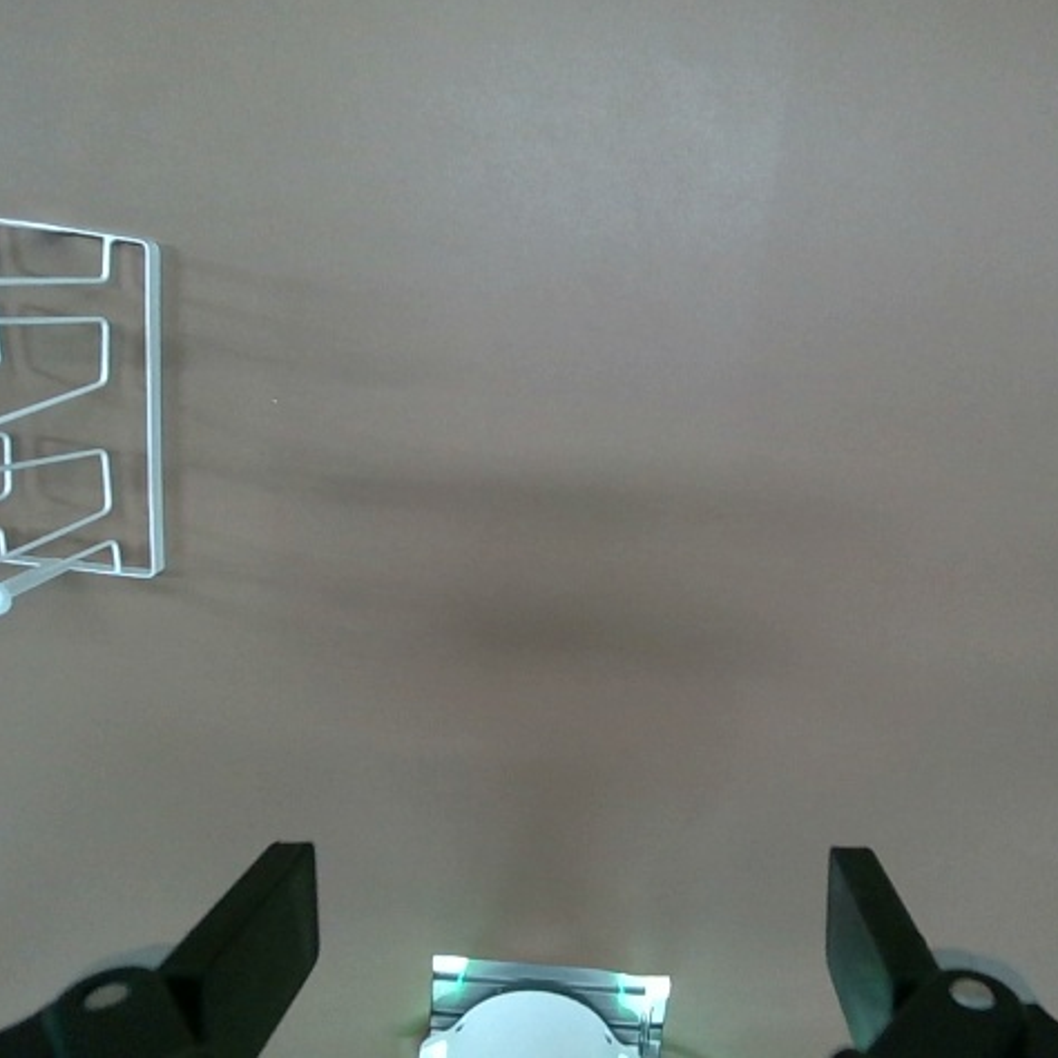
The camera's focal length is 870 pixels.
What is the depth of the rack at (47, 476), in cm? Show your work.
True size ≈ 23.5 cm
Opposite edges: (37, 224), (37, 585)
Size in pixels = 585 - 224 = 361 px
Distance from the camera = focal length × true size / size in pixels = 870 × 23.5 / 361 = 56.6 cm
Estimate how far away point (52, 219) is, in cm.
54.4
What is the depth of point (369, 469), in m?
0.591
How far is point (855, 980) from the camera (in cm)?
13.0
